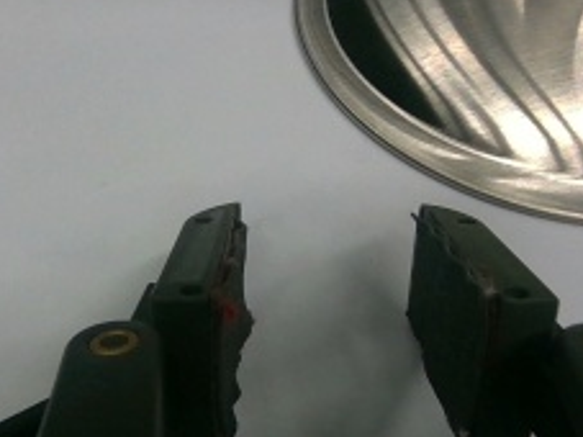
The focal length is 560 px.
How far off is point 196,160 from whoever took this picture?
Maybe 13.3 centimeters.

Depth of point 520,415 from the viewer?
It's roughly 6.9 centimeters from the lens.

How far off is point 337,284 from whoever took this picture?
Around 11.5 centimeters.

